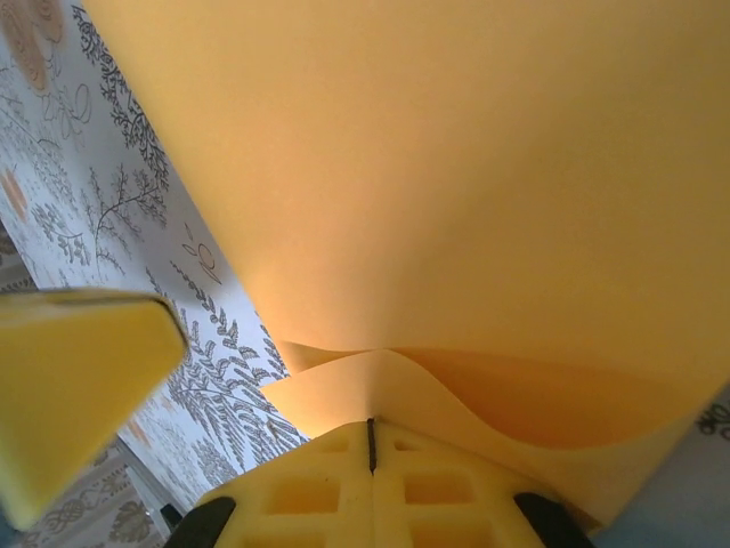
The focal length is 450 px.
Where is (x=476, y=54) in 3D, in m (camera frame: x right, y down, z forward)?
(0.011, -0.023, 0.046)

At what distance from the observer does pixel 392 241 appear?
66 mm

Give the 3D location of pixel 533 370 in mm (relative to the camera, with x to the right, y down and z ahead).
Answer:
(21, 13, 58)

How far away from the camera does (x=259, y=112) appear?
0.08 metres

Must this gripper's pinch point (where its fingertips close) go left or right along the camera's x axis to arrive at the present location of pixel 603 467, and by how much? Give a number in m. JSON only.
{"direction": "right", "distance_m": 0.029}

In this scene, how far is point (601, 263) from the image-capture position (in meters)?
0.05

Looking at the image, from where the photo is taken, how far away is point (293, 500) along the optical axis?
70mm

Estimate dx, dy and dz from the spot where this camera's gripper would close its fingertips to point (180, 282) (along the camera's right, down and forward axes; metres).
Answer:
(-0.061, -0.033, 0.048)

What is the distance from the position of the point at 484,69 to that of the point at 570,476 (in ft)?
0.18

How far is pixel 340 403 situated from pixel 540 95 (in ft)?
0.25

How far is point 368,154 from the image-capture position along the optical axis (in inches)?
2.45

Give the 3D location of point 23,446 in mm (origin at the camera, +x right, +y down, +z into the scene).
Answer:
(-57, 29, 73)

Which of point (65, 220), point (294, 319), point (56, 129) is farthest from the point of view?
point (65, 220)

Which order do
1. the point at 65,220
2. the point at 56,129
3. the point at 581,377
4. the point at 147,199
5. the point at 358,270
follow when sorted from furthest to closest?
the point at 65,220
the point at 56,129
the point at 147,199
the point at 358,270
the point at 581,377

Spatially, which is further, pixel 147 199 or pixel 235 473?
pixel 235 473

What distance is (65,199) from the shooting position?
20.6 centimetres

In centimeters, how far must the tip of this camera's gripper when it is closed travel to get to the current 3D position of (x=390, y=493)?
3.1

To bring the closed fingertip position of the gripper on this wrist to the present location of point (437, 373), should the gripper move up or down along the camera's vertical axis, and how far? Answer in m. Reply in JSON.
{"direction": "up", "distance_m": 0.020}

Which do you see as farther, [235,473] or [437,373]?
[235,473]

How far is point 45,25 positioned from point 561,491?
176 millimetres

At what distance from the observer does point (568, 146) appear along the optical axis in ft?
0.14

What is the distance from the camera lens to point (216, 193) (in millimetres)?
98

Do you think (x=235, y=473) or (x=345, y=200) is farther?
(x=235, y=473)

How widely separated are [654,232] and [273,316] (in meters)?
0.08

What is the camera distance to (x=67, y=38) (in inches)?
4.85

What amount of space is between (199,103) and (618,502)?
0.10 metres

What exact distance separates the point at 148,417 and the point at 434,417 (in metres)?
0.28
